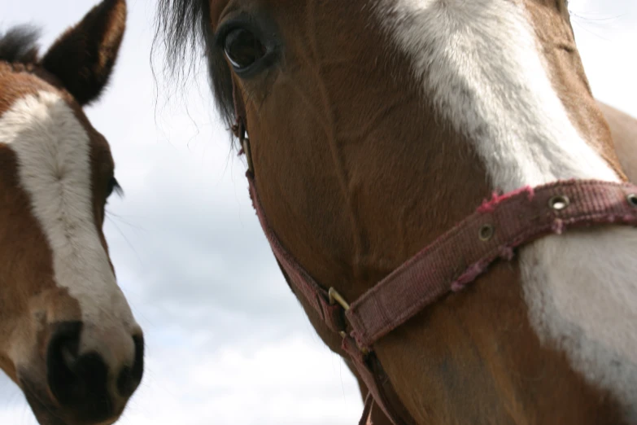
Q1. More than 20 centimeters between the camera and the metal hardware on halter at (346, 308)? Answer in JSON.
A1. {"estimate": true}

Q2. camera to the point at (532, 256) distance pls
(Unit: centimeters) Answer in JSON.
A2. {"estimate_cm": 43.7}

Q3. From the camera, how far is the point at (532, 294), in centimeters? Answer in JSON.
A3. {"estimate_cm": 43.2}

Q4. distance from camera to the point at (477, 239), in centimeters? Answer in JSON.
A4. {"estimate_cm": 45.5}

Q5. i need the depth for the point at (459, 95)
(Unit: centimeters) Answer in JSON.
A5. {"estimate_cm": 47.7}

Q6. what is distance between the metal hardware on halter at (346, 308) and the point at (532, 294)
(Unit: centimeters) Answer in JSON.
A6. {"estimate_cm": 15.4}

